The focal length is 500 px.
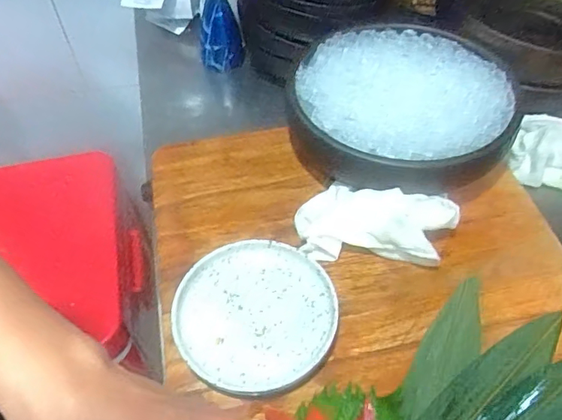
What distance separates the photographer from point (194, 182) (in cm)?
53.3

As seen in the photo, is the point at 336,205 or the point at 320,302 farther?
the point at 336,205

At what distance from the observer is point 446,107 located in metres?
0.497

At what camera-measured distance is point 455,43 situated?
1.872ft

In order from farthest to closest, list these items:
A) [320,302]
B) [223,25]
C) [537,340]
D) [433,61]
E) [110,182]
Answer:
1. [110,182]
2. [223,25]
3. [433,61]
4. [320,302]
5. [537,340]

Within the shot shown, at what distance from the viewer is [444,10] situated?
755mm

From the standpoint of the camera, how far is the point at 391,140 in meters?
0.473

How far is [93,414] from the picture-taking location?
0.236 meters

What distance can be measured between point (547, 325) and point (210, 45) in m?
0.558

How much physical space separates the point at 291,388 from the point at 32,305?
195mm

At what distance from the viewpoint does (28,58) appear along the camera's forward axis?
3.176 ft

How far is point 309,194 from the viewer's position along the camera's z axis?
51.9 cm

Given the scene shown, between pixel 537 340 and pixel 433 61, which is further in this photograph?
pixel 433 61

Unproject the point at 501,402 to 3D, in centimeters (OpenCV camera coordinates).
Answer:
(12.3, 10.8, 27.8)

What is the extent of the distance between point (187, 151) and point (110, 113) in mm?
564

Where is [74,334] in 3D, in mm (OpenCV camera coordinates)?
(-114, 69, 276)

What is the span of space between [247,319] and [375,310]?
112 millimetres

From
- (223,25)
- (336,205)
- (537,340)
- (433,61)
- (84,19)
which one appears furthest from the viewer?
(84,19)

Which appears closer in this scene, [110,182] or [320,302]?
[320,302]

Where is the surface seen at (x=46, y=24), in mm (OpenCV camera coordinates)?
(-428, -340, 912)

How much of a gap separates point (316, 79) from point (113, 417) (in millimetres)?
389

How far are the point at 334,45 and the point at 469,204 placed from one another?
0.226 m

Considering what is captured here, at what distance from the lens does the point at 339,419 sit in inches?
11.70
